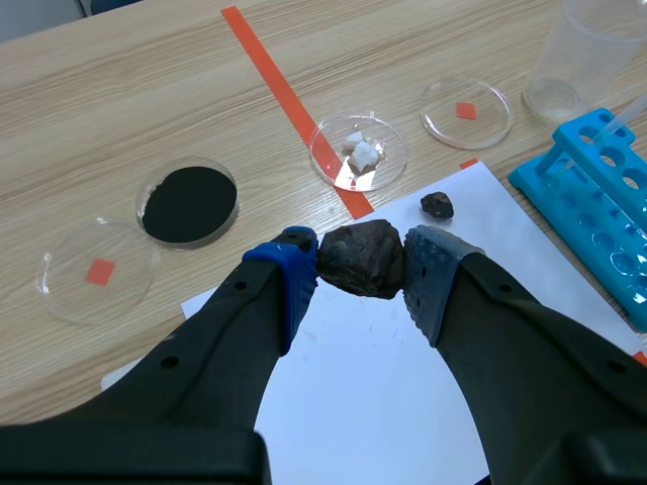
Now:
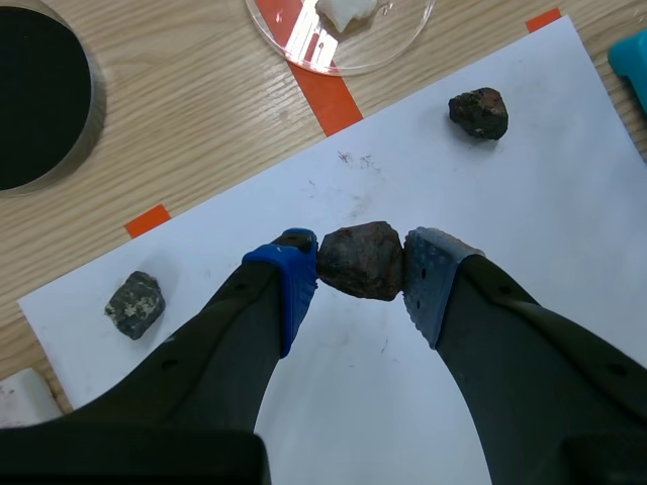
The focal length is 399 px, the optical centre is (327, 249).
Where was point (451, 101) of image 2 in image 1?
[421, 199]
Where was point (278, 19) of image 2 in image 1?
[328, 167]
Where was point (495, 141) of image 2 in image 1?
[450, 220]
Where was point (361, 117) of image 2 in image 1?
[373, 210]
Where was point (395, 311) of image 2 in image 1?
[399, 312]
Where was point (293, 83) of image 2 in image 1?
[336, 195]
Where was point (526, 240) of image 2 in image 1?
hidden
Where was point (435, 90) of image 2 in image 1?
[413, 197]
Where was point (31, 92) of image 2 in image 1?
[205, 200]
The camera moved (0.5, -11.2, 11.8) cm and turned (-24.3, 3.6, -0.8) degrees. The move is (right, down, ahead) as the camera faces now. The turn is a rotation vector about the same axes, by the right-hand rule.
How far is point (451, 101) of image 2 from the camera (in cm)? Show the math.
In image 1: (421, 199)
Lens distortion: small
Without the rotation = (421, 199) rotated by (24.3, -3.6, 0.8) degrees = (409, 9)
Parallax in y = 9 - 101 = -92 px
Pixels from centre = 9 - 249 = -240 px
Depth = (focal length * move down - pixels from centre * move ahead) / parallax = (399 * (-11.2) - (-240) * 11.8) / (-92) = (-4468.8 - (-2832)) / (-92) = -1636.8 / (-92) = 17.8 cm
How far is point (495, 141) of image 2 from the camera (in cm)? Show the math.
In image 1: (450, 220)
Lens distortion: small
Without the rotation = (450, 220) rotated by (24.3, -3.6, 0.8) degrees = (439, 37)
Parallax in y = 37 - 141 = -104 px
Pixels from centre = 37 - 249 = -212 px
Depth = (focal length * move down - pixels from centre * move ahead) / parallax = (399 * (-11.2) - (-212) * 11.8) / (-104) = (-4468.8 - (-2501.6)) / (-104) = -1967.2 / (-104) = 18.9 cm
